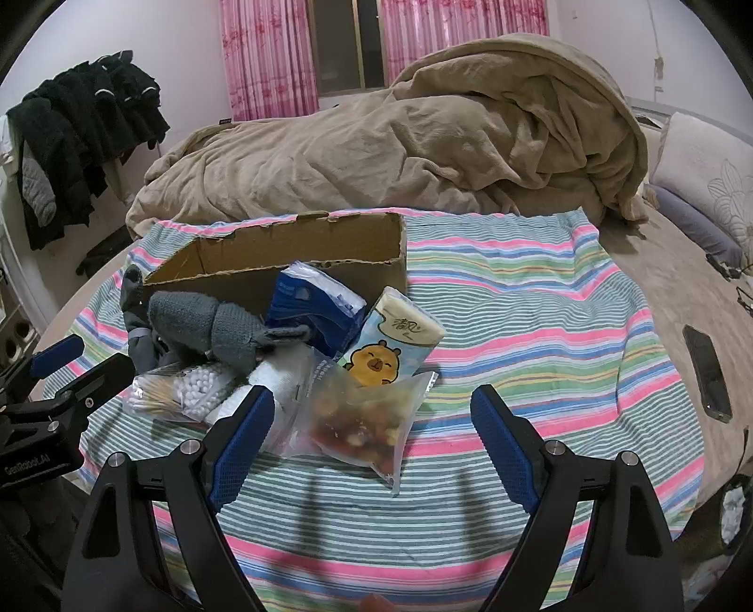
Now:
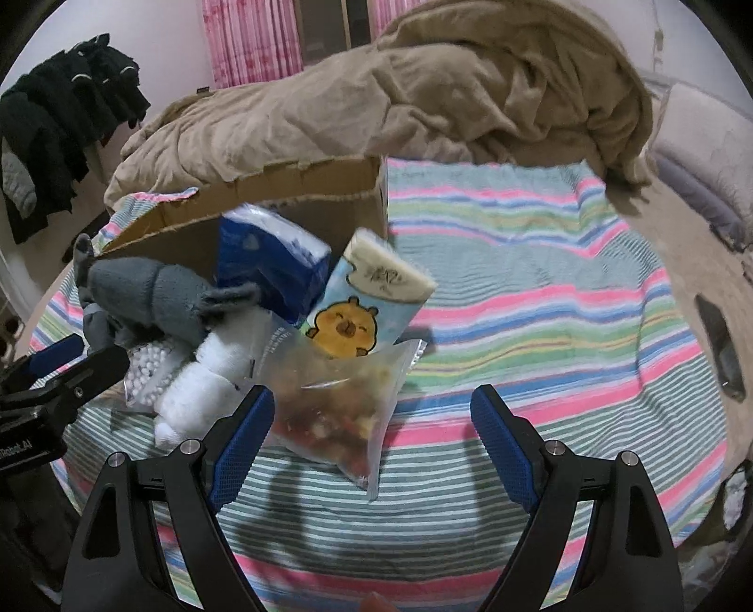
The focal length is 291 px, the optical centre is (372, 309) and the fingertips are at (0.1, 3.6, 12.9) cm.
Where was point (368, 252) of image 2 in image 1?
[395, 307]
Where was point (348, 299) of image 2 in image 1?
[378, 342]
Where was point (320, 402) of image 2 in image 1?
[358, 417]
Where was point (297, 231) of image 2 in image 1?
[341, 288]
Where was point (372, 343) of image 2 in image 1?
[394, 376]
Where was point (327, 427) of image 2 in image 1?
[364, 436]
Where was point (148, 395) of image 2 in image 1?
[198, 408]
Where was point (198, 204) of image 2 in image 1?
[235, 244]
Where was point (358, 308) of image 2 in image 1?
[386, 349]
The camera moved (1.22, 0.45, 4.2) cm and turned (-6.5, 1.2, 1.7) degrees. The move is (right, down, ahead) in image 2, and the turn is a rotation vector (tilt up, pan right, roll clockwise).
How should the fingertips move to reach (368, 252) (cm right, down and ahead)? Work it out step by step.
Same point in image 1: (395, 307)
Lens distortion: small
Corrected for the turn = (395, 307) rotated by (6.5, -1.2, -1.7) degrees = (388, 273)
Disparity in y = 273 - 252 = 21 px
Pixels from centre = 273 - 309 = -36 px
Depth = (focal length * move down - pixels from centre * move ahead) / disparity = (291 * 0.45 - (-36) * 4.2) / 21 = (130.95 - (-151.2)) / 21 = 282.15 / 21 = 13.4 cm
Right of the camera = (x - centre x) * depth / focal length = (368 - 372) * 13.4 / 291 = -0.2 cm
Down from the camera = (y - centre y) * depth / focal length = (252 - 309) * 13.4 / 291 = -2.6 cm
From the fingertips = (right, down, depth) - fingertips = (-0.2, -2.6, 13.4) - (0.1, 3.6, 12.9) = (-0.3, -6.2, 0.5) cm
Is that point where the fingertips would close? no
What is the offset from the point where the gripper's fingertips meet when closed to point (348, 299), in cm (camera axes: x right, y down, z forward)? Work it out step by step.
Same point in image 1: (378, 342)
Lens distortion: small
Corrected for the turn = (378, 342) rotated by (6.5, -1.2, -1.7) degrees = (372, 309)
Disparity in x = 372 - 348 = 24 px
Pixels from centre = 372 - 372 = 0 px
Depth = (focal length * move right - pixels from centre * move ahead) / disparity = (291 * 1.22 - 0 * 4.2) / 24 = (355.02 - 0) / 24 = 355.02 / 24 = 14.8 cm
Right of the camera = (x - centre x) * depth / focal length = (348 - 372) * 14.8 / 291 = -1.2 cm
Down from the camera = (y - centre y) * depth / focal length = (299 - 309) * 14.8 / 291 = -0.5 cm
From the fingertips = (right, down, depth) - fingertips = (-1.2, -0.5, 14.8) - (0.1, 3.6, 12.9) = (-1.3, -4.1, 1.9) cm
Is that point where the fingertips would close? no
